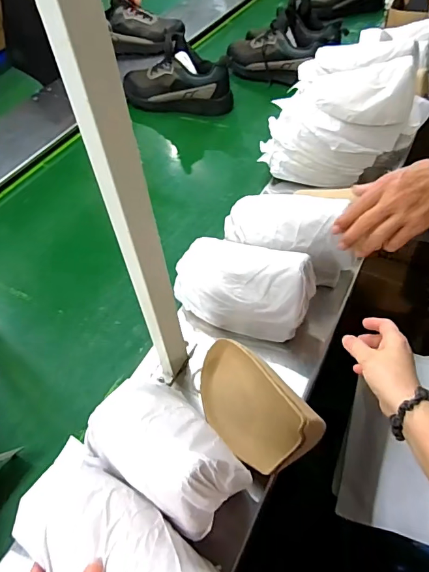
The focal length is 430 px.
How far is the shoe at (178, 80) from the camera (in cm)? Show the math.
Edges: (124, 76), (229, 76)
Physical size parallel to the image plane ≈ 28.1 cm
Size in pixels = 229 - 124 = 105 px
Distance from the camera = focal length × physical size / size in pixels = 430 × 28.1 / 105 = 115.1 cm
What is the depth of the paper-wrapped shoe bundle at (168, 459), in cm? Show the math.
Edges: (105, 397), (224, 501)
Physical size parallel to the image plane ≈ 16.2 cm
Size in pixels = √((224 - 105)² + (501 - 397)²) = 158 px
Distance from the camera = focal length × physical size / size in pixels = 430 × 16.2 / 158 = 44.1 cm
